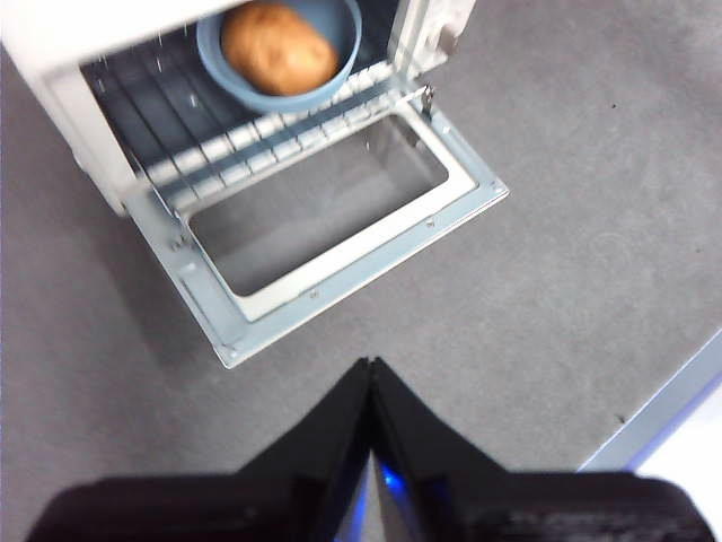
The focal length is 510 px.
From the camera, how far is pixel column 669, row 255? 53.2 centimetres
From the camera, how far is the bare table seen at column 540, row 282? 49.7 centimetres
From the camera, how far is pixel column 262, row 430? 41.2 centimetres
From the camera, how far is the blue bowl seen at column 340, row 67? 40.6 centimetres
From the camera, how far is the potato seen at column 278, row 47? 37.6 centimetres
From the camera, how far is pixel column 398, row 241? 43.6 centimetres
